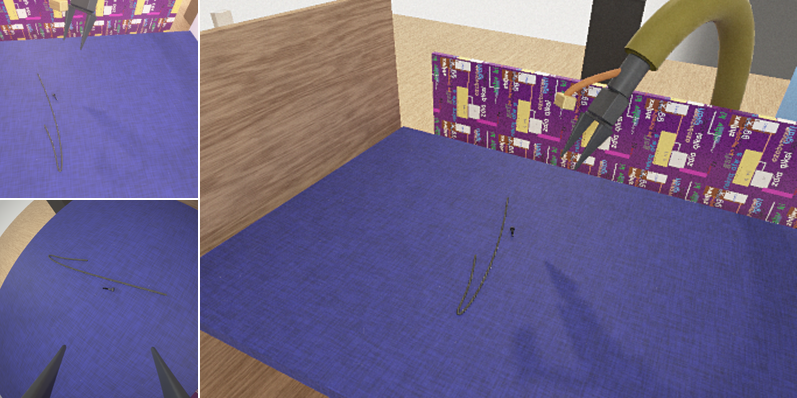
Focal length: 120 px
[request] Could you check if the bolt at column 109, row 289 is closer to the camera than 12 cm?
[reply] No
[request] Could you check if the surface at column 12, row 343 is closer to the camera than 20 cm?
[reply] No
[request] Could you check if the surface at column 91, row 338 is closer to the camera than 50 cm?
[reply] Yes
[request] Could you check if the surface at column 12, row 390 is closer to the camera than 19 cm?
[reply] No
[request] Could you check if the surface at column 188, row 303 is closer to the camera than 10 cm?
[reply] No
[request] Could you check if the surface at column 99, row 384 is closer to the camera than 9 cm?
[reply] No
